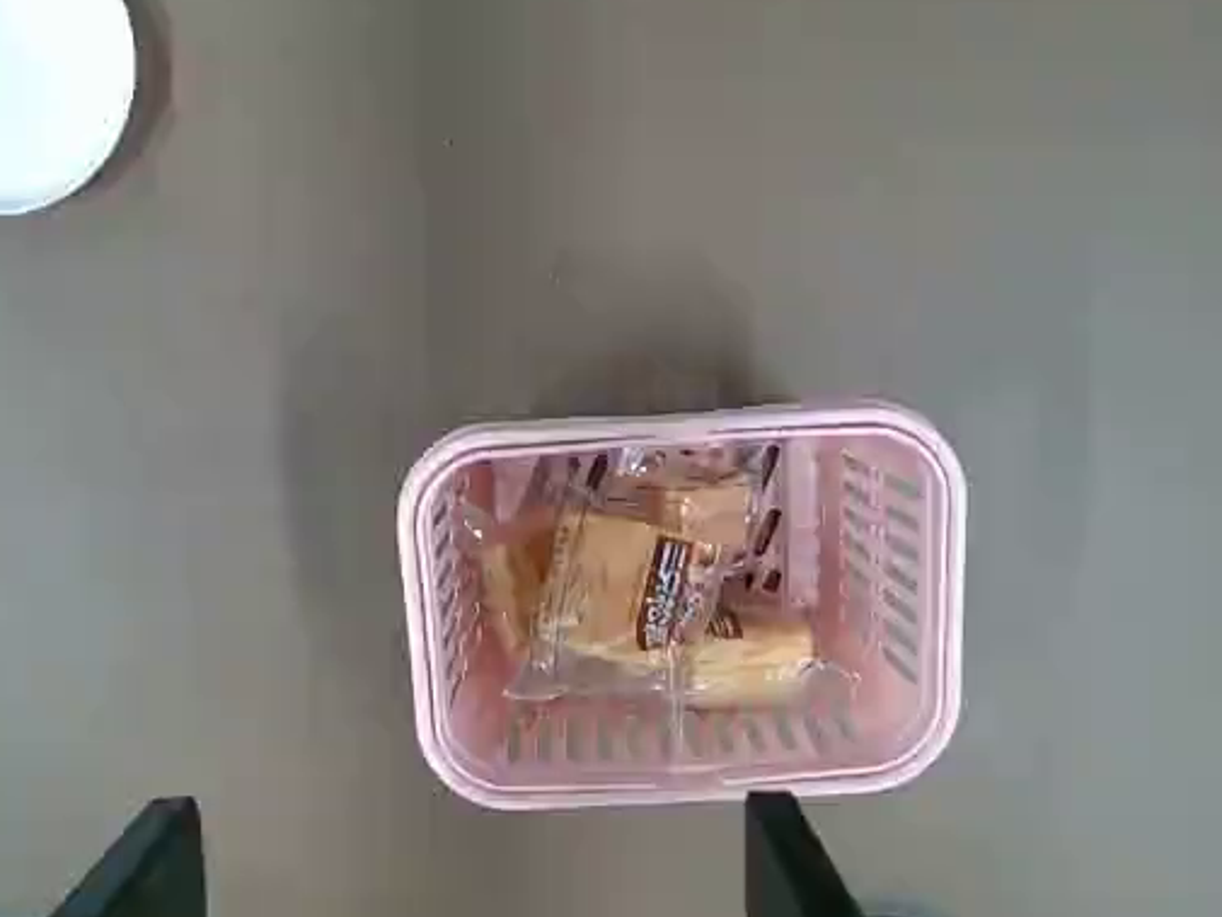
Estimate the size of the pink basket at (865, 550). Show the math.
Physical span ~ 26.6 cm
Edge pixels: (408, 620), (961, 593)
Span in pixels = sqrt((961 - 408)**2 + (620 - 593)**2) = 554 px
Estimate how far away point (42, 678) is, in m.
0.644
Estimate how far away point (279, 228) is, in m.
0.582
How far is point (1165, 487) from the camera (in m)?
0.592
